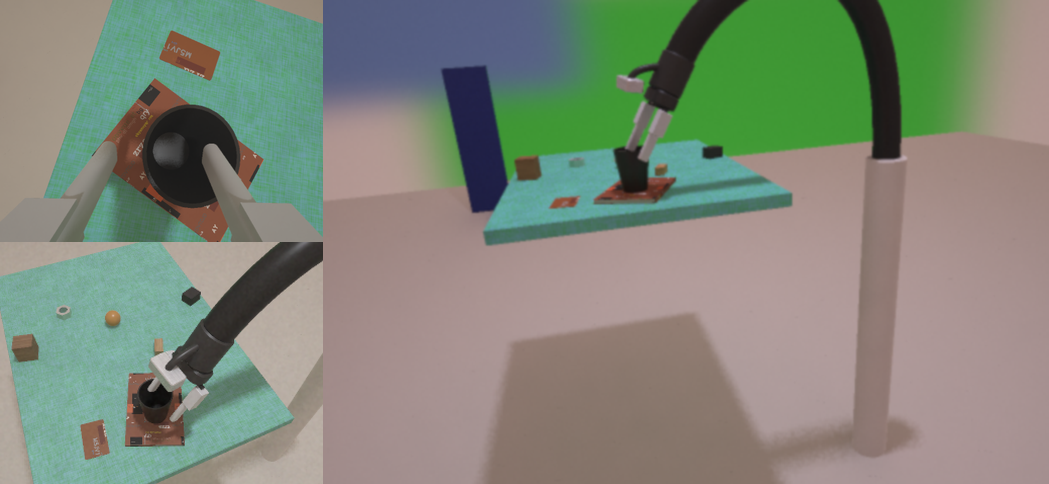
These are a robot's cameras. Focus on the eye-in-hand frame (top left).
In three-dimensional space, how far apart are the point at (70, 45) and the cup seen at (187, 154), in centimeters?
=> Approximately 119 cm
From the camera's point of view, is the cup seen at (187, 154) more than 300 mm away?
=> No
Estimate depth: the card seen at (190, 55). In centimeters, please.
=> Approximately 24 cm
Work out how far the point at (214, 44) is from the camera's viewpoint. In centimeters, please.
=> Approximately 25 cm
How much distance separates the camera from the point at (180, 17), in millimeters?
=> Approximately 247 mm
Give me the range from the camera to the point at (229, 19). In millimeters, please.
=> Approximately 260 mm
